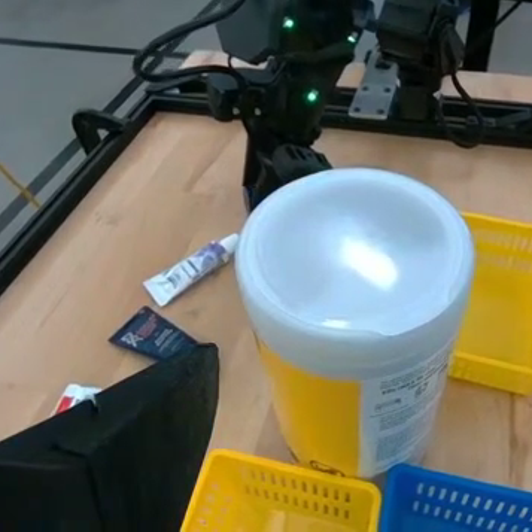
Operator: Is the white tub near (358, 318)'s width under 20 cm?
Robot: yes
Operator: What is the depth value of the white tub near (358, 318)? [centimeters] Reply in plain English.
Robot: 18.7 cm or so.
